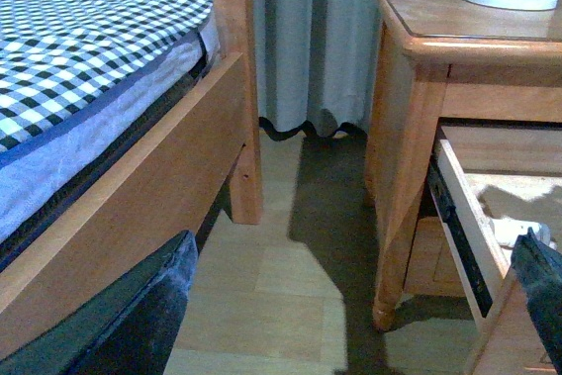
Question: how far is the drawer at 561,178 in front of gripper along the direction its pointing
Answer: About 0.304 m.

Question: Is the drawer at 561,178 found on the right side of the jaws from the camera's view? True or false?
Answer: True.

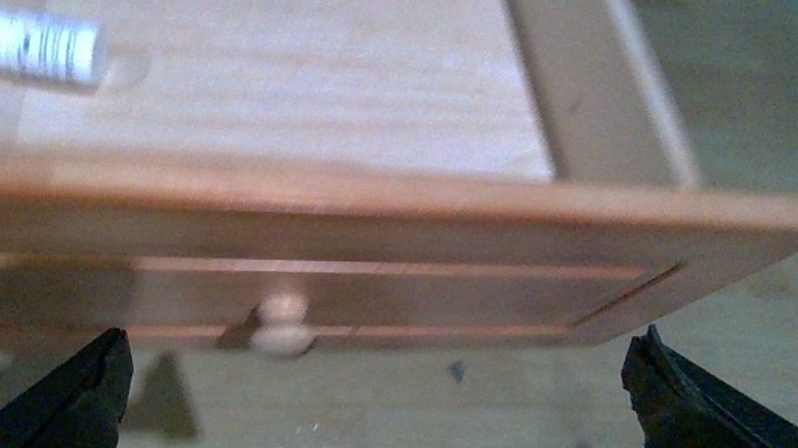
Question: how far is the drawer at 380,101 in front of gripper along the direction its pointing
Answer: About 0.260 m.

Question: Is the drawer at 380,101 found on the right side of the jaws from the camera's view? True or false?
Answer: True.

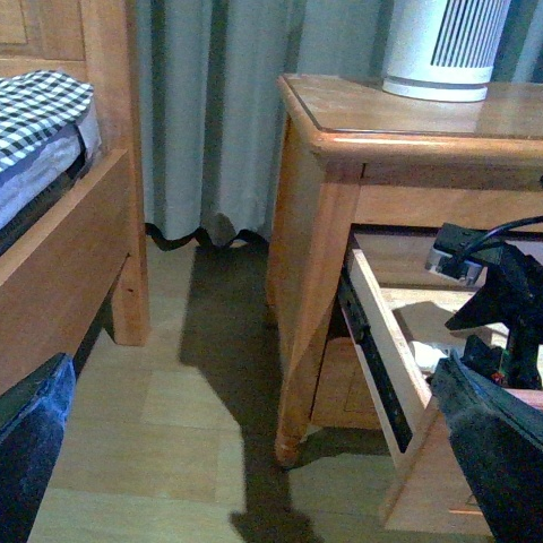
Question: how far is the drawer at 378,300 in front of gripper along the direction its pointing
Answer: About 0.218 m.

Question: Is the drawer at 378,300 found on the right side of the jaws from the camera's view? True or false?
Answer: True.

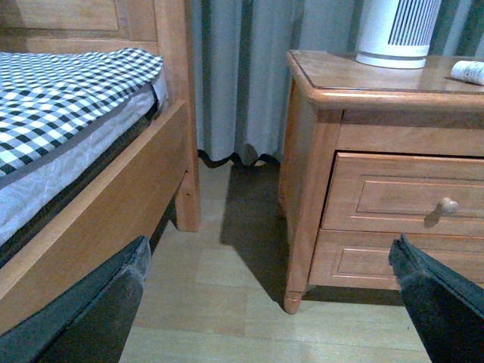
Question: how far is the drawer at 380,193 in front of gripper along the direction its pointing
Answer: About 0.313 m.

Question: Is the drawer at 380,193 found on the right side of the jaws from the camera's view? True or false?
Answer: True.

